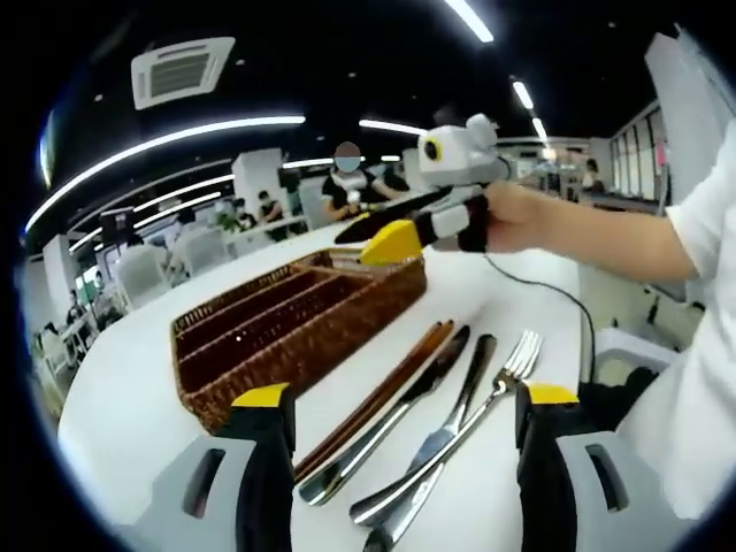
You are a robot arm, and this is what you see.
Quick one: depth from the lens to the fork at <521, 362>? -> 18 cm
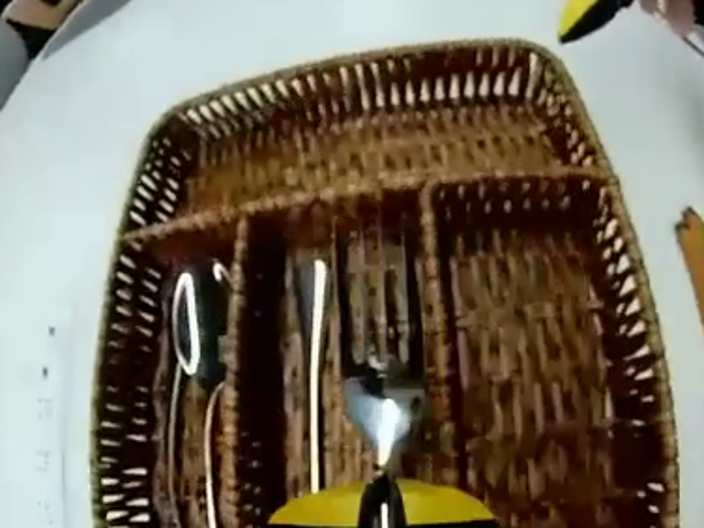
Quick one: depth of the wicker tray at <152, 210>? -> 22 cm
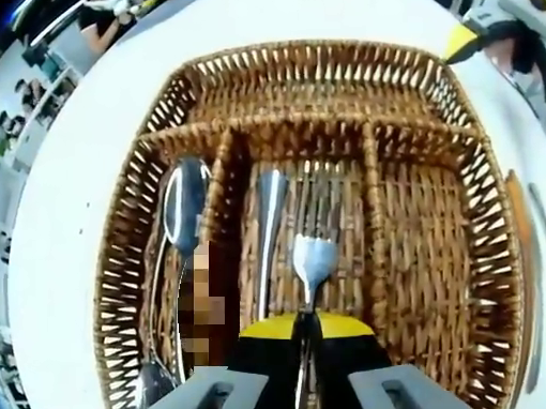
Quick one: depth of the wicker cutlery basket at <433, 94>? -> 15 cm
